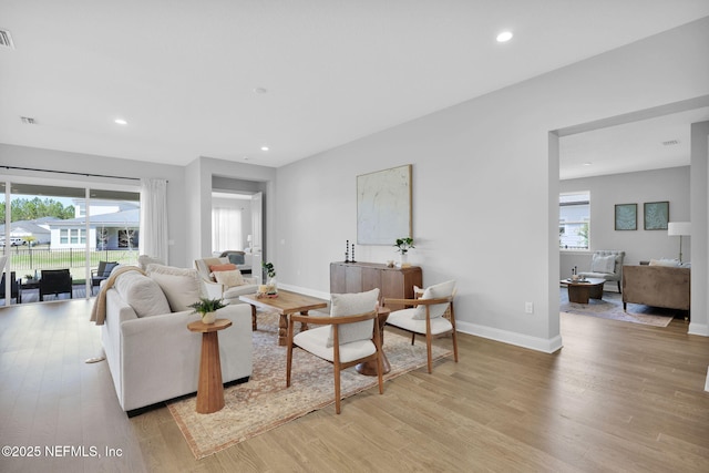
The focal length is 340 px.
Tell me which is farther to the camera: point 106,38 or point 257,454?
point 106,38

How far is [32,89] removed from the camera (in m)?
3.71

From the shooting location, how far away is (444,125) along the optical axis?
14.6 feet

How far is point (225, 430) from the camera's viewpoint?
212cm

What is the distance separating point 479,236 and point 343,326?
2353mm

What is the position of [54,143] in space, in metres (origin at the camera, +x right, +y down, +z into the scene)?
(-5.18, -1.61, 5.84)

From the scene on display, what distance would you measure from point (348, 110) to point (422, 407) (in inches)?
143

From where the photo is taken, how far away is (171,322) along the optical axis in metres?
2.43

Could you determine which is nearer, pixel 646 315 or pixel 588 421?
pixel 588 421

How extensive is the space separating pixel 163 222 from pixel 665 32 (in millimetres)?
8144

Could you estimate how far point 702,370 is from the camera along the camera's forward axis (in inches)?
119

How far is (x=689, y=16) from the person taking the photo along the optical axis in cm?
260

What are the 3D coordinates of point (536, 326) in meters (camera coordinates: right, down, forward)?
(1.94, 0.95, 3.59)

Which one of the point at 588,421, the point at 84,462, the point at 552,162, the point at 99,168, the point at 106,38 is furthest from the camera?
the point at 99,168

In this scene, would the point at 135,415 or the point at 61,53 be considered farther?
the point at 61,53

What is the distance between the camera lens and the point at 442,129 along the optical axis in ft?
14.7

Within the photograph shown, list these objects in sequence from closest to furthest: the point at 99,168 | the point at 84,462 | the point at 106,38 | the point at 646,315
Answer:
the point at 84,462 < the point at 106,38 < the point at 646,315 < the point at 99,168

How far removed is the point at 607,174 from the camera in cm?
787

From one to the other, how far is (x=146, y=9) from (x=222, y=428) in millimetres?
2946

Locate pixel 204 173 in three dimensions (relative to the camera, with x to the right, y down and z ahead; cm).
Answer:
(-305, -128, 686)

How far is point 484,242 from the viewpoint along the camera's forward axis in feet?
13.2

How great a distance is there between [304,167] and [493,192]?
4247mm

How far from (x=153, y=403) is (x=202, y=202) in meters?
5.05
